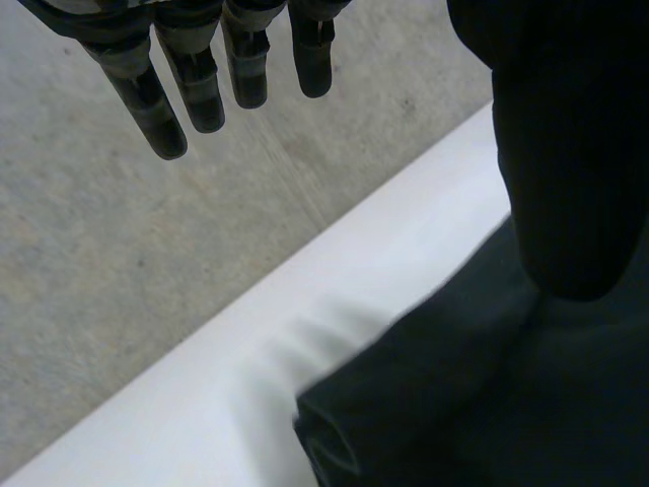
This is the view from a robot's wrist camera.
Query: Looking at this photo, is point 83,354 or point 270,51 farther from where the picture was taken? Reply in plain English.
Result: It would be point 270,51.
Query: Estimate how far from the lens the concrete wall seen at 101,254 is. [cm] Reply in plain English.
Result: The depth is 42.2 centimeters.
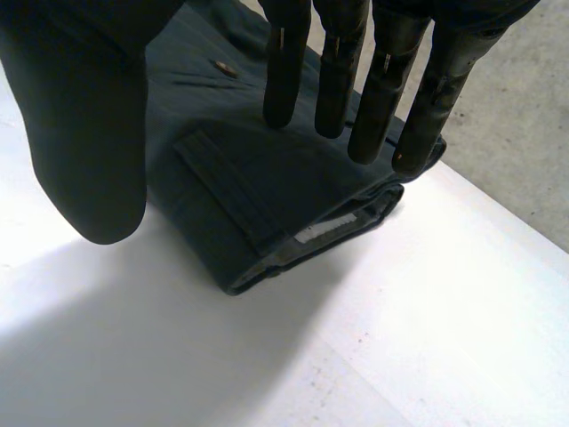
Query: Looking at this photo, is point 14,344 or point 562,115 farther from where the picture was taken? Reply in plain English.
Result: It would be point 562,115.
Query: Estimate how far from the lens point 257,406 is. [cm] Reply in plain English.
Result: The depth is 11.6 centimeters.
